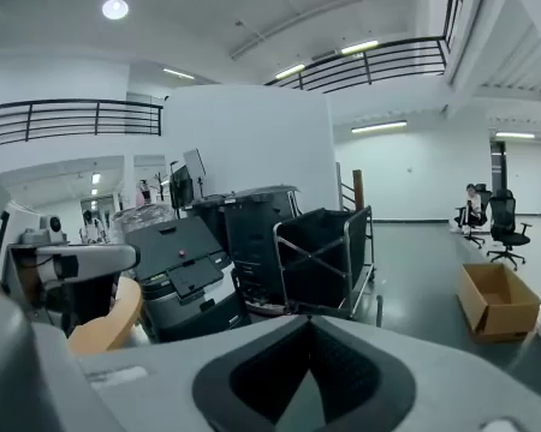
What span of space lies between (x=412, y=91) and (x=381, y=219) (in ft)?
9.163

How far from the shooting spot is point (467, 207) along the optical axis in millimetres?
2066

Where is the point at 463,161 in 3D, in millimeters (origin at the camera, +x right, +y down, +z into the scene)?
(3977, -1272, 2457)

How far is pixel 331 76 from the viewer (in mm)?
3026

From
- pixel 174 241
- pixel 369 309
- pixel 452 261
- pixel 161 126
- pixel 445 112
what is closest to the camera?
pixel 174 241

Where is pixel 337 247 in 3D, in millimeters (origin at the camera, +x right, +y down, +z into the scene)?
(372, 180, 965)

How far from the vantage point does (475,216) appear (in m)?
1.989

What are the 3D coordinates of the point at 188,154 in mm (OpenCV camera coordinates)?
(-1174, -864, 2506)

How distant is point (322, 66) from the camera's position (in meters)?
3.116

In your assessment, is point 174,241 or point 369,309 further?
point 369,309

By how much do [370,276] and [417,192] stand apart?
9.818ft

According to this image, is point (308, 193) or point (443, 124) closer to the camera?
point (308, 193)

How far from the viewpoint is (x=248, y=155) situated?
227.3 cm

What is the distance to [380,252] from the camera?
2211mm

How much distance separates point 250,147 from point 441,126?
4014mm

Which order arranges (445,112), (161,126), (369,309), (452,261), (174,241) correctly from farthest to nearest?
(161,126)
(445,112)
(452,261)
(369,309)
(174,241)

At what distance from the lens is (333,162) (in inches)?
68.86

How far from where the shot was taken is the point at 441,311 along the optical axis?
0.884 meters

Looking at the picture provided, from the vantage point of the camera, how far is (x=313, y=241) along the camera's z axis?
1068 millimetres

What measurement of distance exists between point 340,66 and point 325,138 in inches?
102.58

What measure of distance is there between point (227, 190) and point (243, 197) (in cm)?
122.8

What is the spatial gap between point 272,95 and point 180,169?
194.6cm

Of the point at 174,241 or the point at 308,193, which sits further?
the point at 308,193
